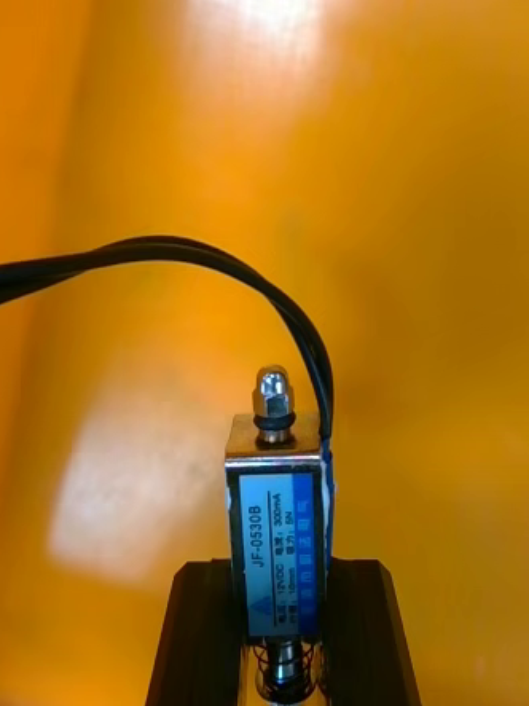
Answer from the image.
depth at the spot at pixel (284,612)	3.9in
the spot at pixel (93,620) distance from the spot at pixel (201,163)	4.5in
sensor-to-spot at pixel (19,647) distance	6.6in
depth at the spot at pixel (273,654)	4.0in
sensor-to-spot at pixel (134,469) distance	5.5in
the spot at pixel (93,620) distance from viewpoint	6.3in
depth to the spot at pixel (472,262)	4.4in
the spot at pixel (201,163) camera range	4.4in
